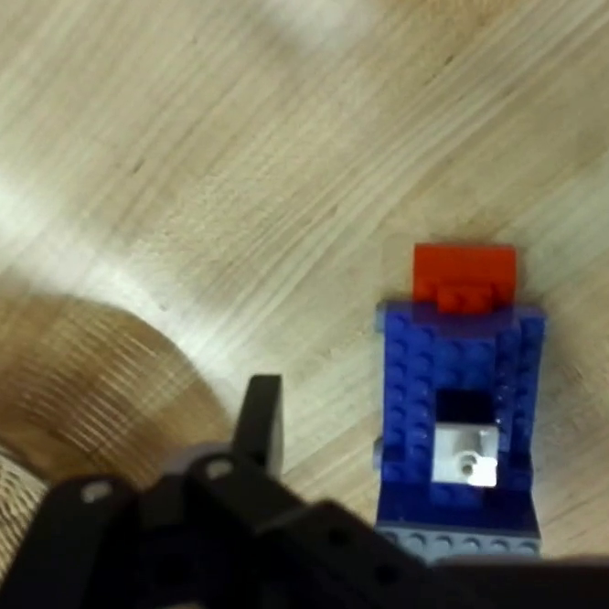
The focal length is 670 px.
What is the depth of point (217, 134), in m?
0.222
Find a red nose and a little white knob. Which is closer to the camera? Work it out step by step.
Red nose: pixel (464, 272), depth ≈ 21.0 cm
Little white knob: pixel (464, 458), depth ≈ 17.3 cm
Comparison: 17.3 < 21.0
Closer to the camera: little white knob
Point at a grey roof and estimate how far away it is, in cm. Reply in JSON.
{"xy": [463, 545], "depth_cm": 19.3}
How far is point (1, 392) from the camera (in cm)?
27.5
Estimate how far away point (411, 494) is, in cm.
21.0
